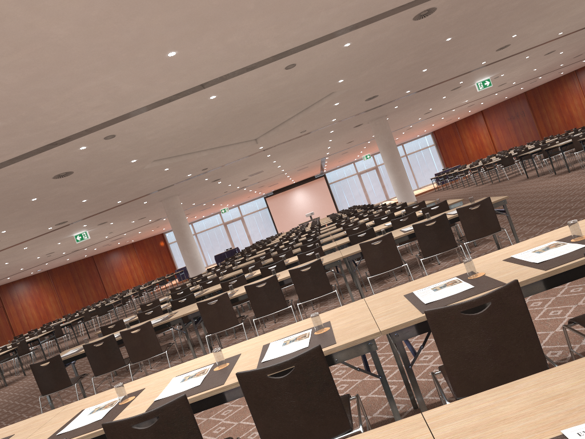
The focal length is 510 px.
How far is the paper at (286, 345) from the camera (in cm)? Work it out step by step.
Edges: (262, 361), (312, 329)
Actual span: about 35.4 cm
Apparent span = sqrt((312 - 262)^2 + (361 - 329)^2) = 59 px
Depth = focal length * actual span / apparent span = 510 * 35.4 / 59 = 306.0 cm
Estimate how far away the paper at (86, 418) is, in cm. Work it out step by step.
Edges: (57, 434), (123, 396)
Actual span: about 46.9 cm
Apparent span = sqrt((123 - 57)^2 + (434 - 396)^2) = 76 px
Depth = focal length * actual span / apparent span = 510 * 46.9 / 76 = 314.7 cm
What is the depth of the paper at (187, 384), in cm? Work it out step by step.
Edges: (155, 400), (213, 364)
Actual span: about 41.7 cm
Apparent span = sqrt((213 - 155)^2 + (400 - 364)^2) = 68 px
Depth = focal length * actual span / apparent span = 510 * 41.7 / 68 = 312.8 cm
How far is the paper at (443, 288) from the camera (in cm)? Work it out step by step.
Edges: (413, 292), (473, 287)
Actual span: about 35.9 cm
Apparent span = sqrt((473 - 413)^2 + (292 - 287)^2) = 60 px
Depth = focal length * actual span / apparent span = 510 * 35.9 / 60 = 305.1 cm
